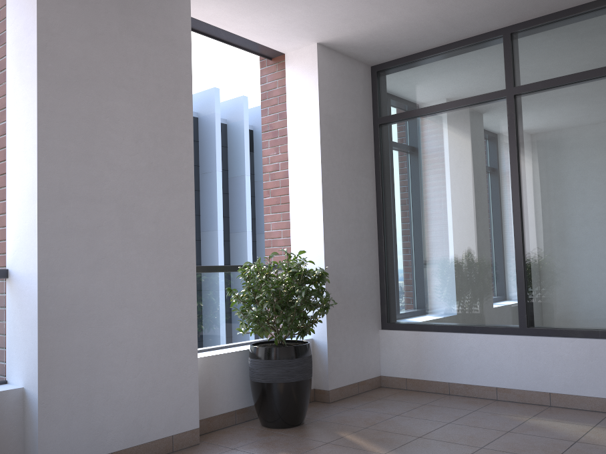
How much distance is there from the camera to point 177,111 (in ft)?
12.1

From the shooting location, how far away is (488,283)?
4664 mm

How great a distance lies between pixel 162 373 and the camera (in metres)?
3.47

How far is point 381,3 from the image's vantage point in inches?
164

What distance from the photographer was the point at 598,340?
4070 millimetres

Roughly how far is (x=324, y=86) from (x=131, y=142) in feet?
6.51

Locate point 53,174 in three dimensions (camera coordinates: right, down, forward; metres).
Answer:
(-1.28, -0.27, 3.05)

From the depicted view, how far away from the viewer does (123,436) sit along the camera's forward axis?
3241 millimetres

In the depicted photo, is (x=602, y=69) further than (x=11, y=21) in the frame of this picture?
Yes

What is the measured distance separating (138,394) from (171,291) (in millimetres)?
614

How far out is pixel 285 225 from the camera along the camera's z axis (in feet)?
16.4

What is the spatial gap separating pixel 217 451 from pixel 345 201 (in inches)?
91.5

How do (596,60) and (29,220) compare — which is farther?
(596,60)

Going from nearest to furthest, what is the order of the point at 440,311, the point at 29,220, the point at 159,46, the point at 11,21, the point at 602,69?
the point at 29,220
the point at 11,21
the point at 159,46
the point at 602,69
the point at 440,311

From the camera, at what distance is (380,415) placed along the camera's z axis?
419cm

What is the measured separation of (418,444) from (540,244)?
73.1 inches

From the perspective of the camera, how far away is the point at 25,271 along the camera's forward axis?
119 inches

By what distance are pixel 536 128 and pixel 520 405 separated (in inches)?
81.8

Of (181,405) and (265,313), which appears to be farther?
(265,313)

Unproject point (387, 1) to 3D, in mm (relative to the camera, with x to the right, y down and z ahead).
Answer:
(588, -1575, 4128)

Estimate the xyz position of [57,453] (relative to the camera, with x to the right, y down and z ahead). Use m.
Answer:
(-1.22, 1.13, 2.96)

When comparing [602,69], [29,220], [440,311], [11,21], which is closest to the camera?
[29,220]

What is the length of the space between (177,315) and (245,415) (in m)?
1.04
